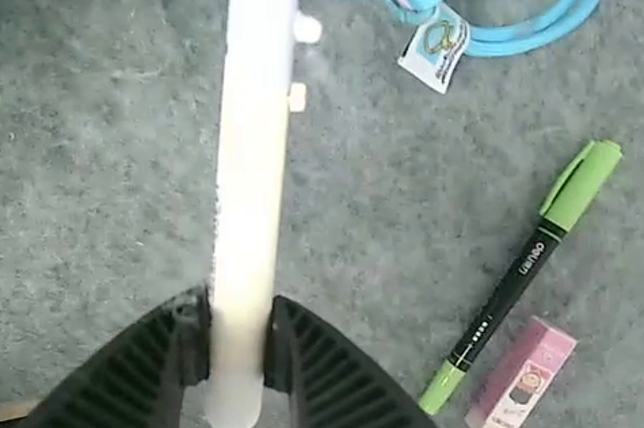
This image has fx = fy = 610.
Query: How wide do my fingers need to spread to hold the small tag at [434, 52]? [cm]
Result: 2.1cm
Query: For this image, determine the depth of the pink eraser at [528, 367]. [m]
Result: 0.270m
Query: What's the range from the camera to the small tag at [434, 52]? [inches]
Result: 9.6in
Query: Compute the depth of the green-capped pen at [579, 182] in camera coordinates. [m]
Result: 0.257m
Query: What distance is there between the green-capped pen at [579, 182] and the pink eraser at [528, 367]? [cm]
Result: 8.4cm
